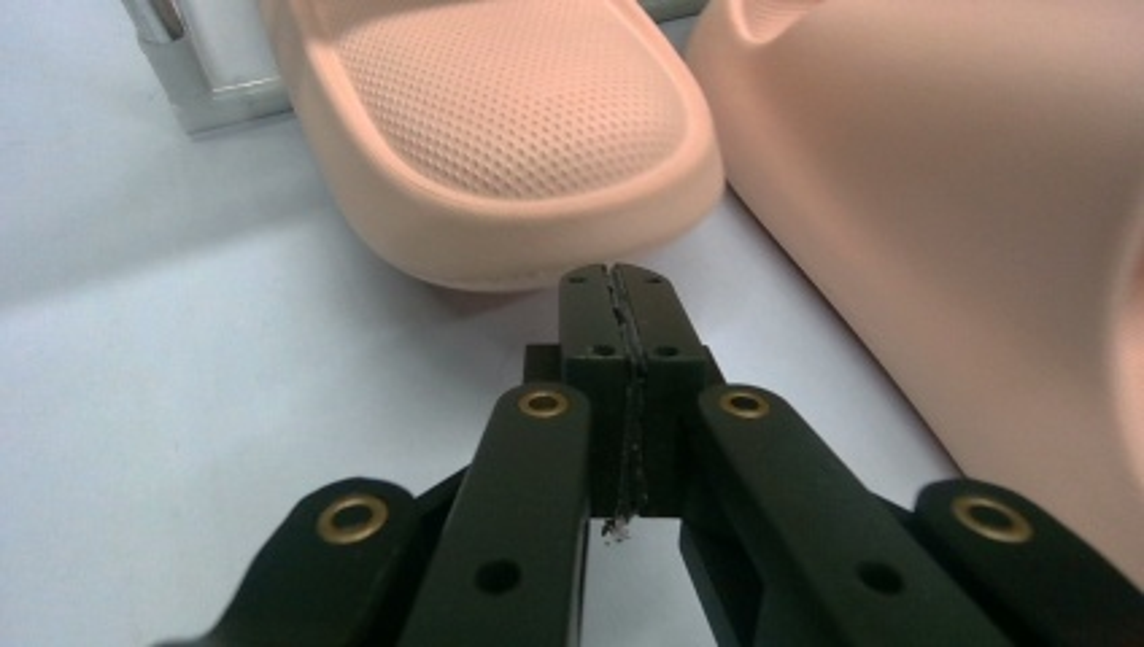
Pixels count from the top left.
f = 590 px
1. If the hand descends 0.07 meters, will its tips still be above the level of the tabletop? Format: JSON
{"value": false}
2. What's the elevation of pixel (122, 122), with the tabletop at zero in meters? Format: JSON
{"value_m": 0.000}
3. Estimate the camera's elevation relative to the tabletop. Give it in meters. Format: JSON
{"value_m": 0.125}
